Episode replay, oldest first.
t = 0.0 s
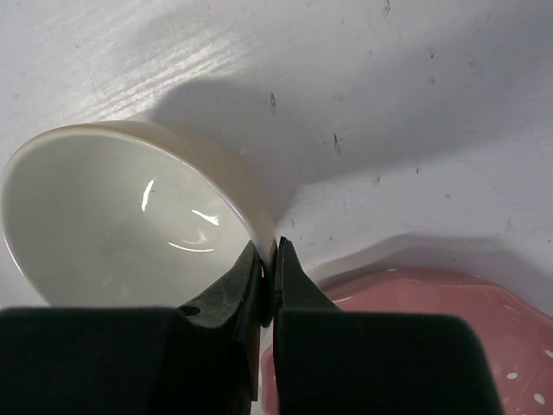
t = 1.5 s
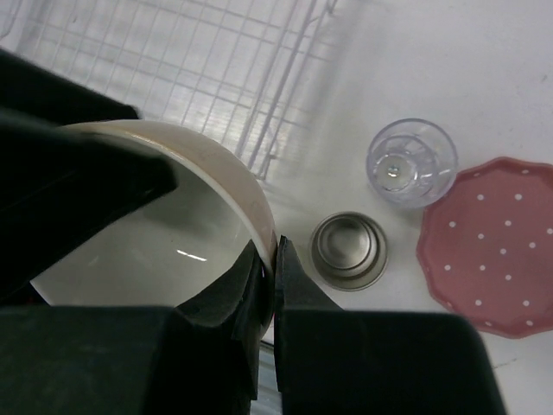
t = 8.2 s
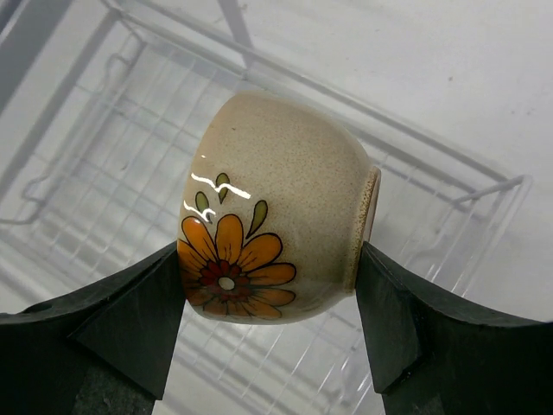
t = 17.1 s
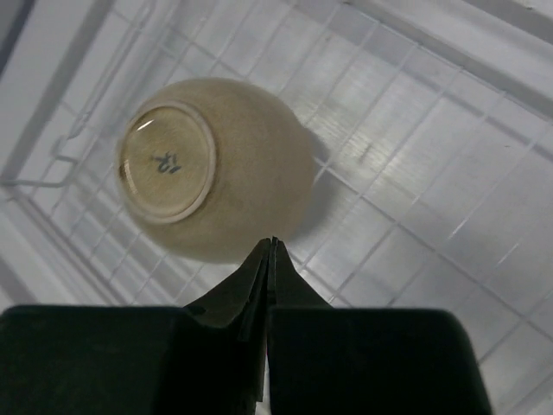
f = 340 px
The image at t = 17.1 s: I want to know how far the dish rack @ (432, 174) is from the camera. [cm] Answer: 22.5 cm
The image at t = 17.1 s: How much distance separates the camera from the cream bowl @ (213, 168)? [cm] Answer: 15.1 cm
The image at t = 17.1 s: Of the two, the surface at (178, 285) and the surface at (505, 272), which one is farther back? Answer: The surface at (178, 285)
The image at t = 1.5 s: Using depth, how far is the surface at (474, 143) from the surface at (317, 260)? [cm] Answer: 23.1 cm
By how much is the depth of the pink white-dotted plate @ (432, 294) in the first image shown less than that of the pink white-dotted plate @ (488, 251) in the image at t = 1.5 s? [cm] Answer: 19.0 cm
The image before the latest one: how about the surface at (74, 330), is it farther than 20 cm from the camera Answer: No
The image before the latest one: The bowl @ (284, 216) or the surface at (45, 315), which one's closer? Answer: The surface at (45, 315)
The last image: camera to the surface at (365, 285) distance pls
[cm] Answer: 23.9 cm
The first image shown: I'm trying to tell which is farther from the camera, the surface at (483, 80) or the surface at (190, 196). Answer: The surface at (190, 196)
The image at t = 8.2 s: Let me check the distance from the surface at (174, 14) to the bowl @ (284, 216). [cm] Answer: 38.1 cm
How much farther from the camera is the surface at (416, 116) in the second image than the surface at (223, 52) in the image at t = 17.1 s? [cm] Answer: 12.8 cm
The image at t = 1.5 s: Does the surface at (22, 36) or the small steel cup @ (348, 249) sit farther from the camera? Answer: The surface at (22, 36)
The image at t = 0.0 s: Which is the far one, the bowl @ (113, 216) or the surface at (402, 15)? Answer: The bowl @ (113, 216)
